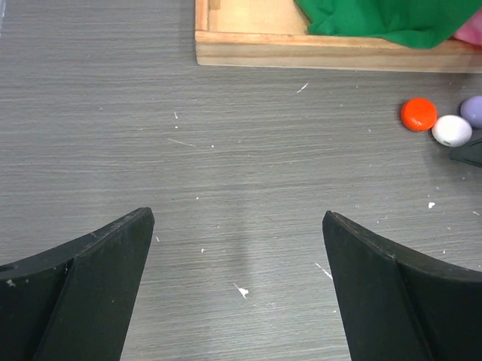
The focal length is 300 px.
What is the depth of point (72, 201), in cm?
36.1
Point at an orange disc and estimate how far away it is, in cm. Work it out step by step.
Pixel: (419, 110)
Endpoints: (401, 114), (437, 114)
Apparent size = 437 - 401 = 36 px
True size ≈ 5.0 cm
Depth = focal length * true size / apparent size = 300 * 5.0 / 36 = 41.7 cm
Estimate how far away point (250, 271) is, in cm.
35.8
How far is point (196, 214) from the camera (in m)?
0.369
